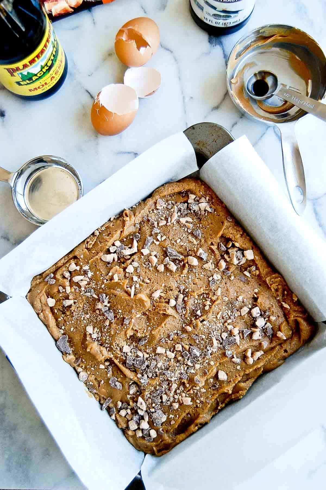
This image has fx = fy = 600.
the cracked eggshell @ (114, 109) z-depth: 56.5 cm
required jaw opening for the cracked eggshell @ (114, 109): 4.1 cm
